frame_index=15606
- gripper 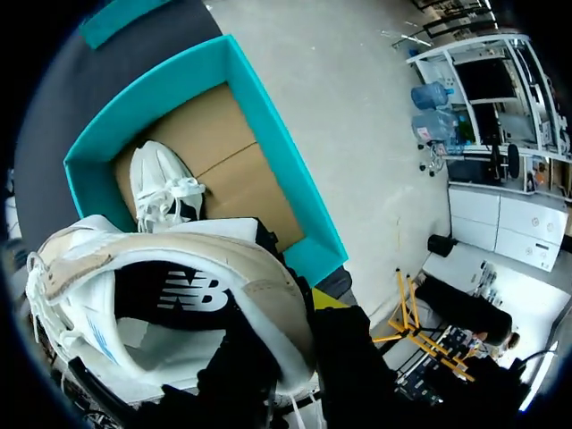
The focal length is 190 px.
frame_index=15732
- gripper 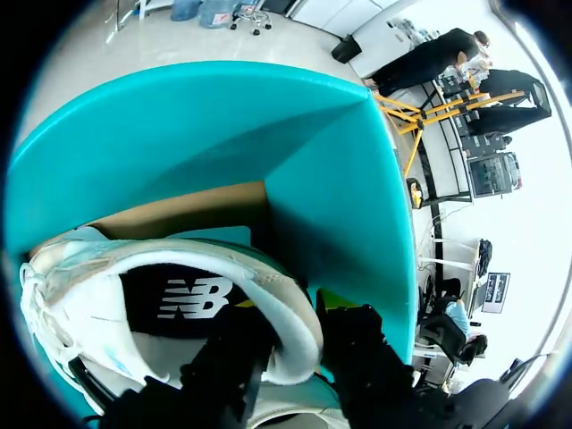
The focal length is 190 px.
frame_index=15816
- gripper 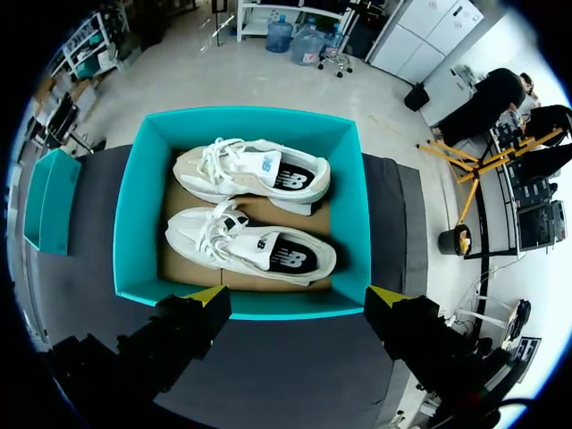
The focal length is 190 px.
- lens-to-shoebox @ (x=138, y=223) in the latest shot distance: 0.2 m
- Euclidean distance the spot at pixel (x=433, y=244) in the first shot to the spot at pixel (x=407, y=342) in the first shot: 1.4 m
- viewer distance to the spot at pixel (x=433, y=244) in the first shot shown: 1.8 m
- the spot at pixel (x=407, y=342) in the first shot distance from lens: 1.8 m
